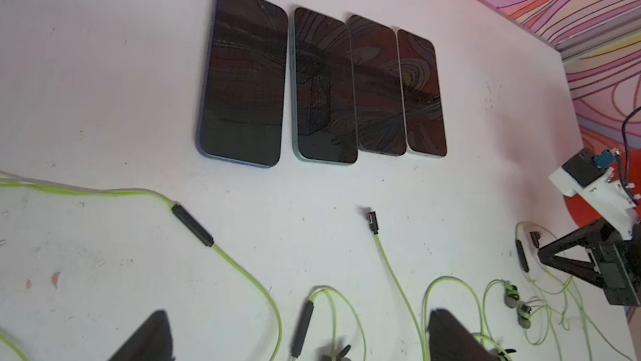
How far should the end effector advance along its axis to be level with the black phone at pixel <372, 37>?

347 millimeters

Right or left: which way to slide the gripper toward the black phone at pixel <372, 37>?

right

